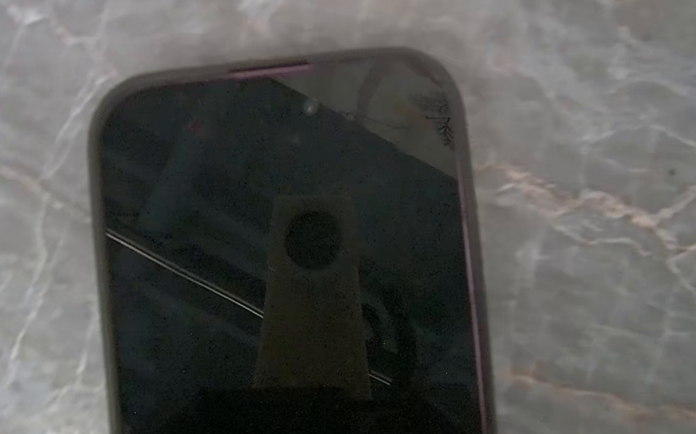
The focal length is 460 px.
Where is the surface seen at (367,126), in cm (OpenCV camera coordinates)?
(0.4, -1.7, 9.3)

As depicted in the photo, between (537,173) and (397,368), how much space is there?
4.8 centimetres

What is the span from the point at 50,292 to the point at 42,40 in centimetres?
5.1

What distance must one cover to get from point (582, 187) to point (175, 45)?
0.091 m

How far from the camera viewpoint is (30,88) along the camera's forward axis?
0.093 meters

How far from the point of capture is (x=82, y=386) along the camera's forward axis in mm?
91

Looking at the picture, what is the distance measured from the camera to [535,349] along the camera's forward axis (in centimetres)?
10.0

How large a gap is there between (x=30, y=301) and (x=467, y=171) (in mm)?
94

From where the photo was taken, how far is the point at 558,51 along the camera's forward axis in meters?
0.103

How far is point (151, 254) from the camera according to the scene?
9.2cm

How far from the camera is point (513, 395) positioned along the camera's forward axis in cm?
9.9

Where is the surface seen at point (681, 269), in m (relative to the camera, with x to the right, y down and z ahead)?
(0.070, 0.011, 0.103)

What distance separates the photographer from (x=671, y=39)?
10.6 cm

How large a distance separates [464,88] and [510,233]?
0.100ft

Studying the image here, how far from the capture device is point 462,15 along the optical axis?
0.334ft

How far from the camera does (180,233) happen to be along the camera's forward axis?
0.303 ft

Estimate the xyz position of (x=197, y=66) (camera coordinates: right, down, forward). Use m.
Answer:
(-0.032, -0.030, 0.097)

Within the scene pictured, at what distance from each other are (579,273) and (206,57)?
0.295 ft
